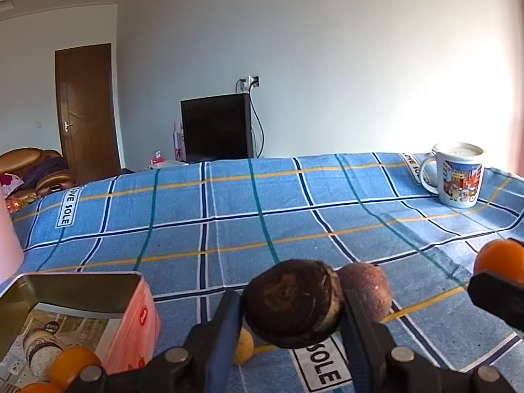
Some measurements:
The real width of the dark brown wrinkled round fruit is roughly 3.9 cm.
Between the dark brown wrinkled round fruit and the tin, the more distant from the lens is the tin.
